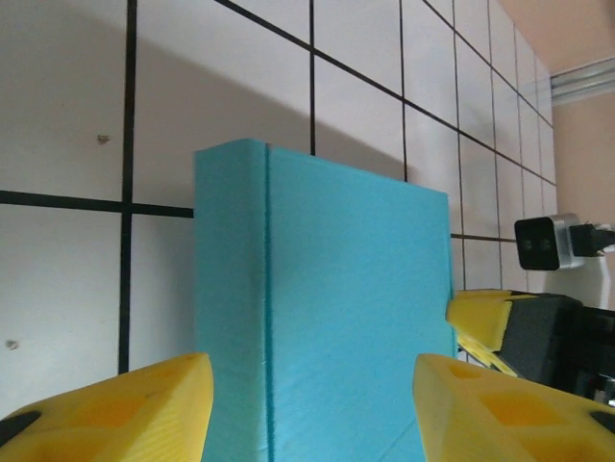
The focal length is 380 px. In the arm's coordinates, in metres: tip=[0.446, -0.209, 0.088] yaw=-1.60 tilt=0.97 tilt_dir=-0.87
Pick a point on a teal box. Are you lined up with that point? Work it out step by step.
Teal box: at (325, 281)
Going straight down, the gripper lands at: (212, 349)
Offset right in the image ≈ 0.040 m
Offset up in the image ≈ 0.022 m
Image right, in the arm's axes = (cos(yaw), sin(yaw)) = (cos(-1.60), sin(-1.60)) = (-0.029, -1.000)
Image up, in the arm's axes = (-sin(yaw), cos(yaw)) = (1.000, -0.029)
Move = offset right * image right + offset up * image up = 0.040 * (-0.029, -1.000) + 0.022 * (1.000, -0.029) = (0.021, -0.041) m
Target = tip + move = (0.446, -0.209) + (0.021, -0.041) = (0.467, -0.250) m
Length of the move = sqrt(0.021^2 + (-0.041)^2) = 0.046 m
Lined up (within 0.02 m)? 0.046 >= 0.02, so no
